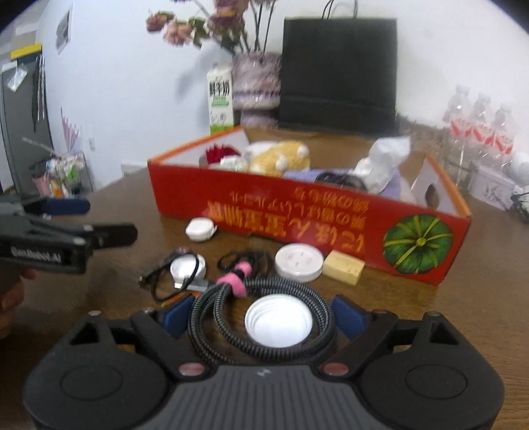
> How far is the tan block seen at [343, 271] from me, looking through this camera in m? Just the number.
0.19
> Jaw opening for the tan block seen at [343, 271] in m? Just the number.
0.03
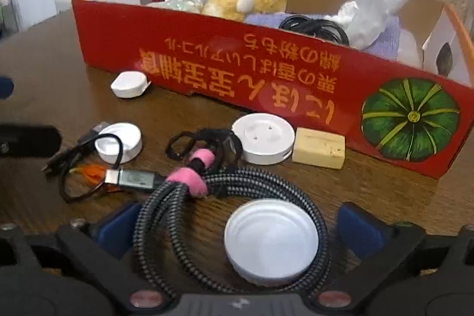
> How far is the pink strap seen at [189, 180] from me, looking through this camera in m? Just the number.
0.15
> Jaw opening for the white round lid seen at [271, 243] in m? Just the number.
0.04
